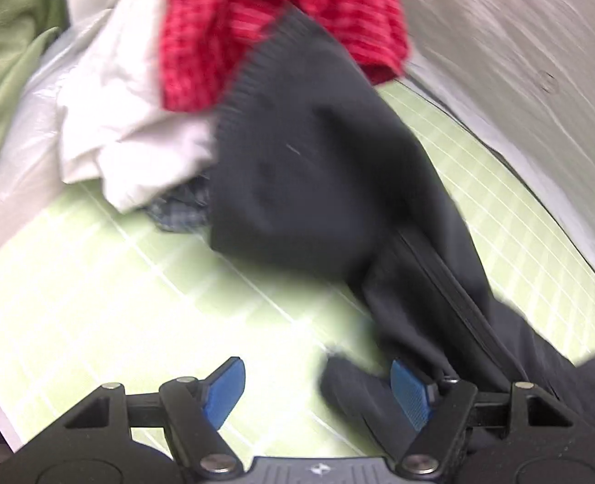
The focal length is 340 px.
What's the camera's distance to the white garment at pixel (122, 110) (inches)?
10.2 inches
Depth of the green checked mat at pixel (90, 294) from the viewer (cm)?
24.3 centimeters
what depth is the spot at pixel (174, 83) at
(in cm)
25.2 centimeters
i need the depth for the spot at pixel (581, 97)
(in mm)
325 millimeters
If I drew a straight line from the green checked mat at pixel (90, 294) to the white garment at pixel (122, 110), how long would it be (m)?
0.161 meters
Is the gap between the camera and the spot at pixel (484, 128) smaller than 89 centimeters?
yes
